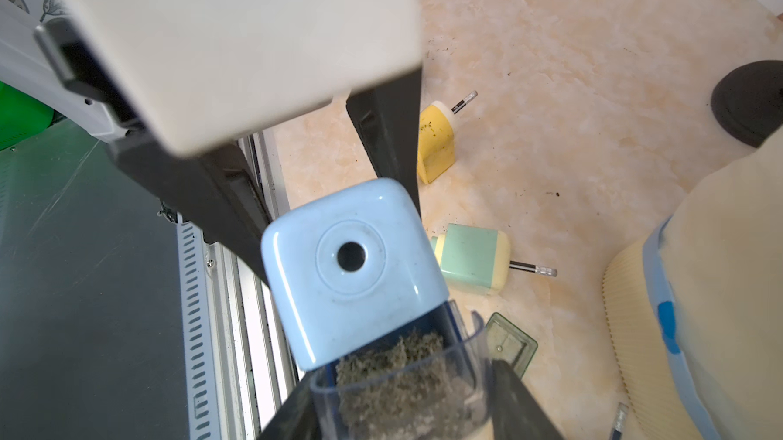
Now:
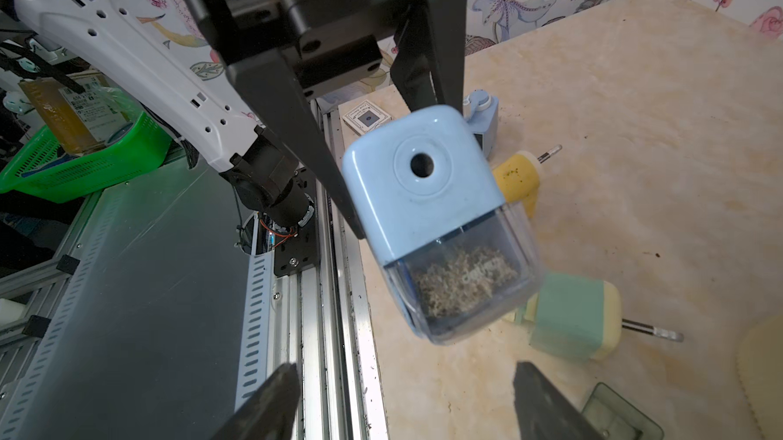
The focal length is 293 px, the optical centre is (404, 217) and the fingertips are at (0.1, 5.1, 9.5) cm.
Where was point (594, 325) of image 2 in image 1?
[485, 271]
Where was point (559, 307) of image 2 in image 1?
[459, 258]
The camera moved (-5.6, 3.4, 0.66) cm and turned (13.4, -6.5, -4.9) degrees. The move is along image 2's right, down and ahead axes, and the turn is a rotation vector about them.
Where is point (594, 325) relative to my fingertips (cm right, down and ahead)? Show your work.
Match in image 1: (485, 271)
Lens distortion: small
Without the rotation = (485, 271) rotated by (-13.4, 6.5, 4.9) degrees = (522, 360)
Parallax in x = 522 − 594 = -72 px
Pixels from centre = 522 − 404 = 118 px
Depth = (focal length × move right − pixels from centre × move ahead) / parallax = (293 × (-5.6) − 118 × 0.66) / (-72) = (-1640.8 − 77.88) / (-72) = -1718.68 / (-72) = 23.9 cm
Right of the camera ≈ 15.5 cm
Down from the camera ≈ 8.2 cm
Offset = (right, down, depth) − fingertips = (15.5, 8.2, 23.9) − (0.1, 5.1, 9.5) = (15.4, 3.1, 14.4) cm
Would the fingertips close on that exact spot? no
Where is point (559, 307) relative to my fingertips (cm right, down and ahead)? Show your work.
Match in image 1: (459, 258)
Lens distortion: small
Without the rotation = (459, 258) rotated by (-13.4, 6.5, 4.9) degrees = (492, 341)
Parallax in x = 492 − 559 = -67 px
Pixels from centre = 492 − 404 = 88 px
Depth = (focal length × move right − pixels from centre × move ahead) / parallax = (293 × (-5.6) − 88 × 0.66) / (-67) = (-1640.8 − 58.08) / (-67) = -1698.88 / (-67) = 25.4 cm
Right of the camera ≈ 13.5 cm
Down from the camera ≈ 7.3 cm
Offset = (right, down, depth) − fingertips = (13.5, 7.3, 25.4) − (0.1, 5.1, 9.5) = (13.4, 2.2, 15.9) cm
Would the fingertips close on that exact spot? no
